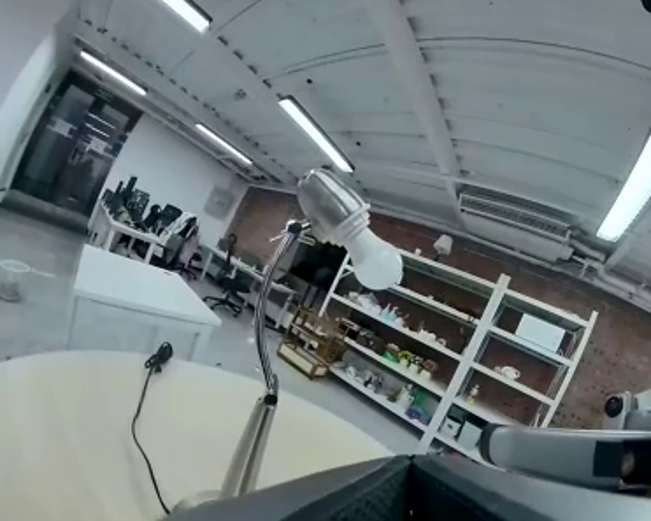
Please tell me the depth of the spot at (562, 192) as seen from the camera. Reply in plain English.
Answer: The depth of the spot at (562, 192) is 77.4 inches.
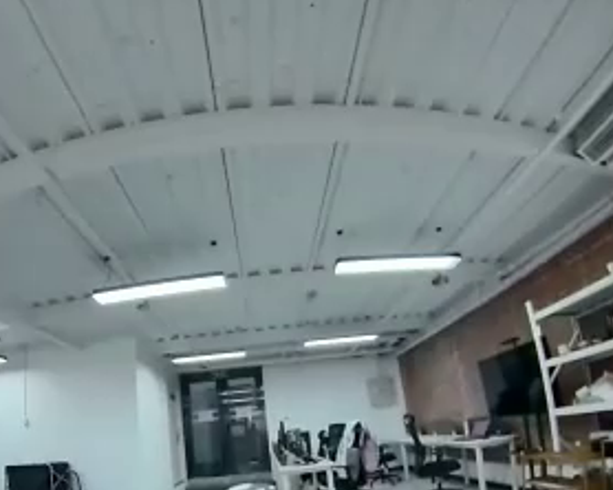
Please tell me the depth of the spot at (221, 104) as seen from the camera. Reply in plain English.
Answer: The depth of the spot at (221, 104) is 77.9 inches.
